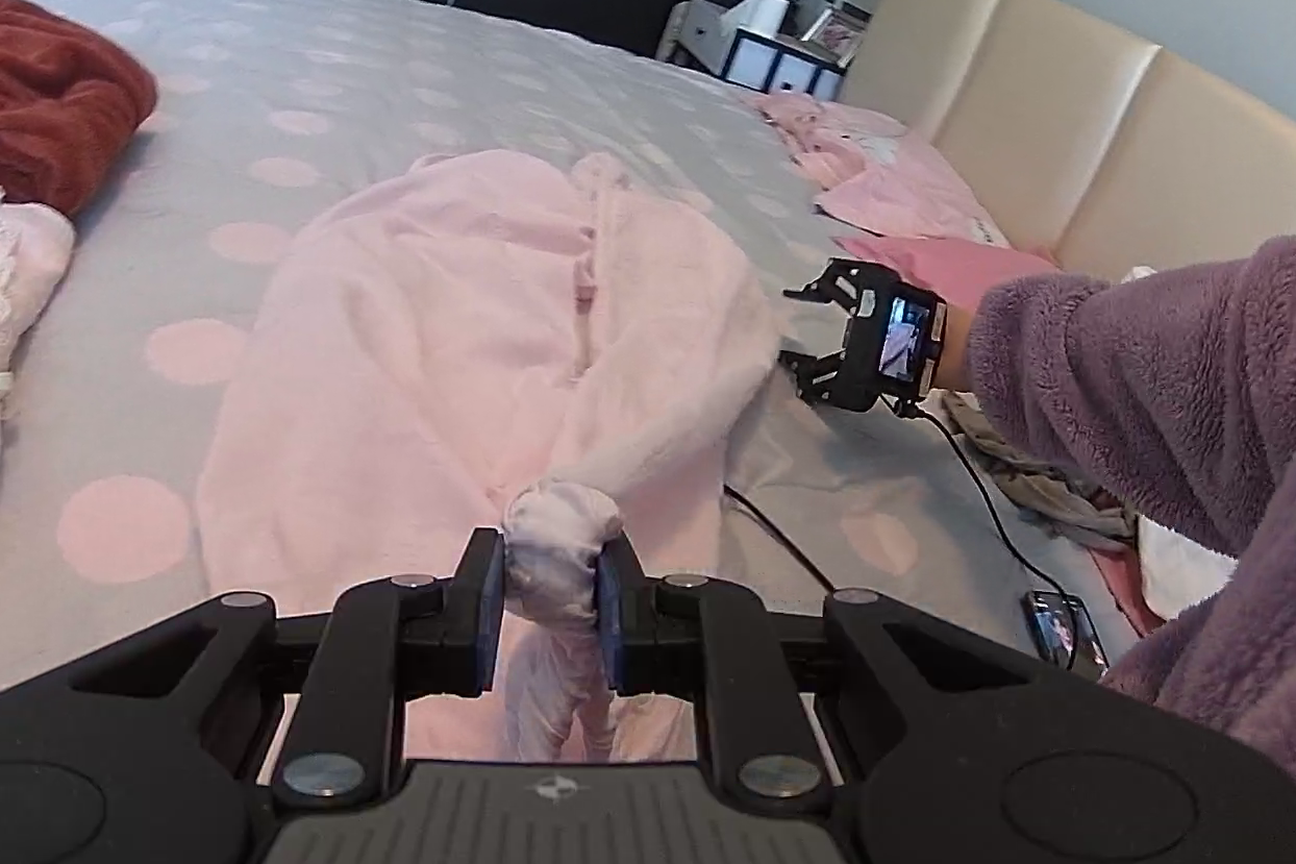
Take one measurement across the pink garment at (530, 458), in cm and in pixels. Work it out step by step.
True size ≈ 33.3 cm
Opposite edges: (226, 392), (719, 500)
Size in pixels = sqrt((719 - 226)^2 + (500 - 392)^2) = 505 px
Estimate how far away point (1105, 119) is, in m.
1.06
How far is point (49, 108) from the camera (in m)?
0.48
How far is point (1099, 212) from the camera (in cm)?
107.6
